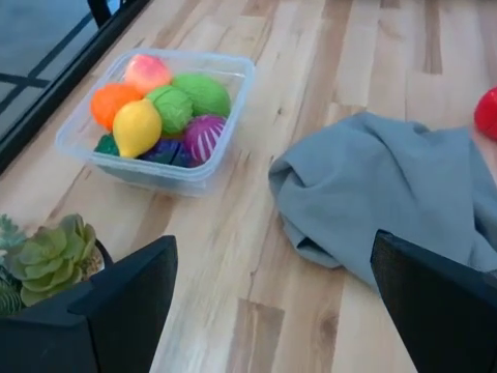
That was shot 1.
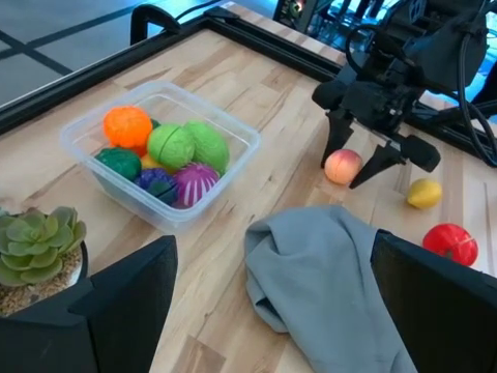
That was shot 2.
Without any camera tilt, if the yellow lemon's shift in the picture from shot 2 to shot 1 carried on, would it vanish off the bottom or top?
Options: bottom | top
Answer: top
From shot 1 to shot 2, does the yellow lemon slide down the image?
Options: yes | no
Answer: yes
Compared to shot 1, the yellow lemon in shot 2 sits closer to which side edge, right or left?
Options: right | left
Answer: right
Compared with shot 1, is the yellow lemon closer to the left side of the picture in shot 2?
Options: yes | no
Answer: no
